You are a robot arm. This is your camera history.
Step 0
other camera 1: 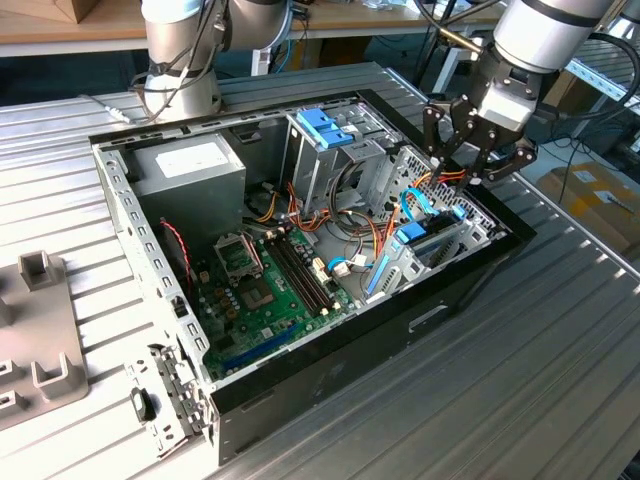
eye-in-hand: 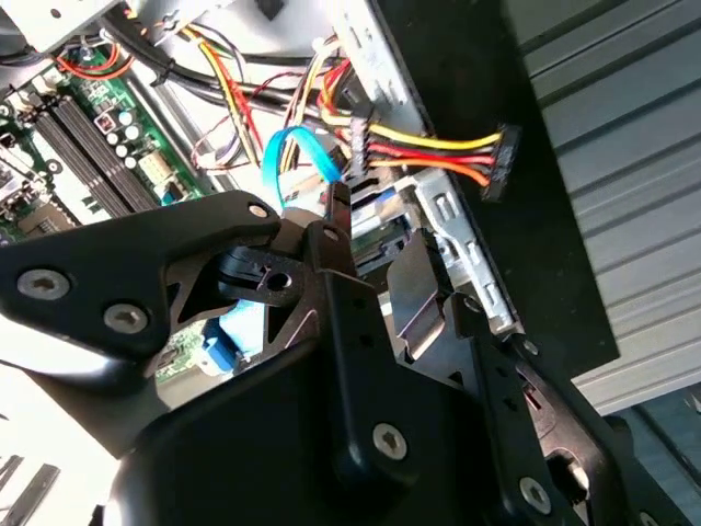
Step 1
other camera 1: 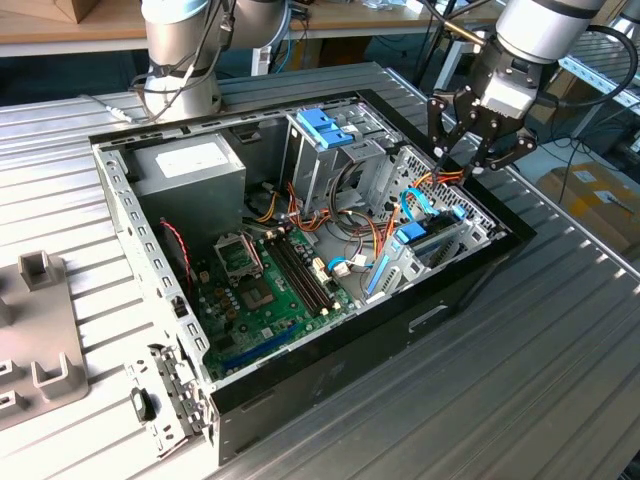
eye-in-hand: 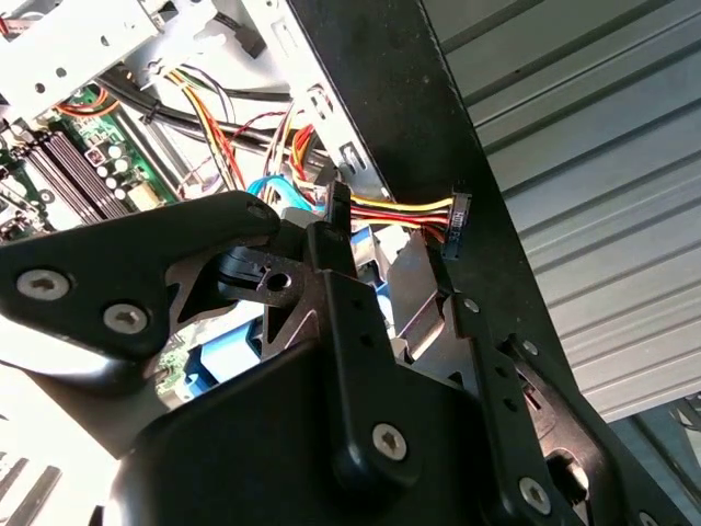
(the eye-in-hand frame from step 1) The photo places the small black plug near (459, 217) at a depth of 15 cm.
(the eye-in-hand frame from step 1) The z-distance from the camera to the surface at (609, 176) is 34 cm.
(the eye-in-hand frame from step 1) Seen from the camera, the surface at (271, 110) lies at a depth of 31 cm.
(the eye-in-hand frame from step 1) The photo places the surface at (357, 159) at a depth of 16 cm.
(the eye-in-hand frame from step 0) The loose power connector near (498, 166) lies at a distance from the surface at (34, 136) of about 32 cm.
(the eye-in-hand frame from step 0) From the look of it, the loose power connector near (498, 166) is 14 cm from the camera.
